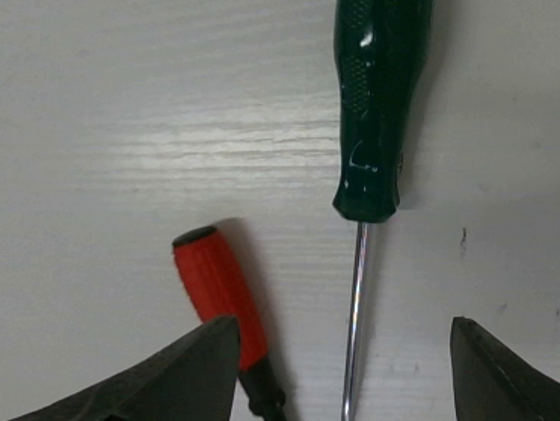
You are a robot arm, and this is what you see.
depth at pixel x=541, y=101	19 cm
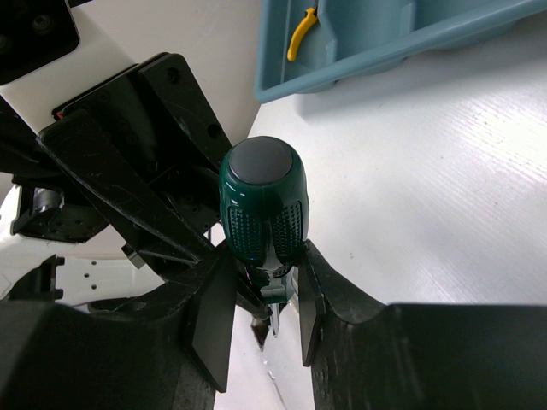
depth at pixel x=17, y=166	21 cm
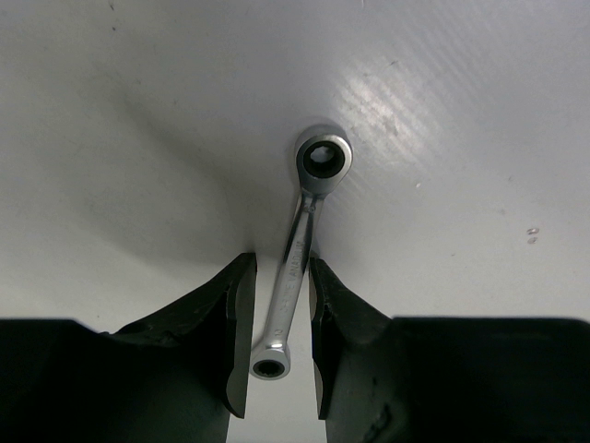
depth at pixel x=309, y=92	11 cm
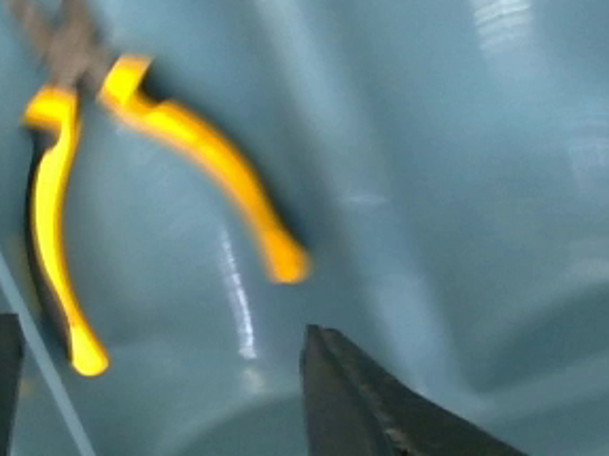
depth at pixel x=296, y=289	29 cm
